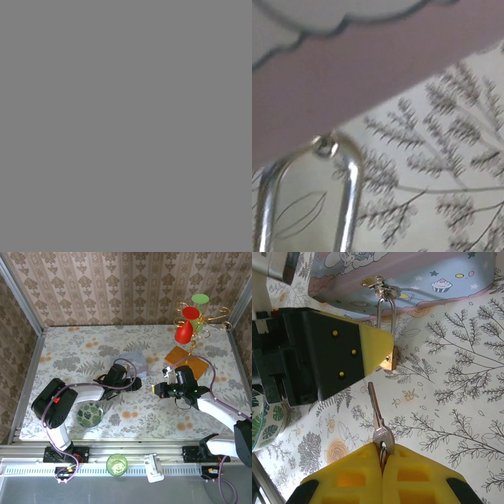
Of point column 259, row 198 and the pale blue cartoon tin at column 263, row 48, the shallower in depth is the pale blue cartoon tin at column 263, row 48.
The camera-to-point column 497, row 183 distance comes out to 0.176 m.
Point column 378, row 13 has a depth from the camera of 0.057 m.
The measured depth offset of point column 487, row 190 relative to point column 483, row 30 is 0.102 m.
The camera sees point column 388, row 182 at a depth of 0.145 m.
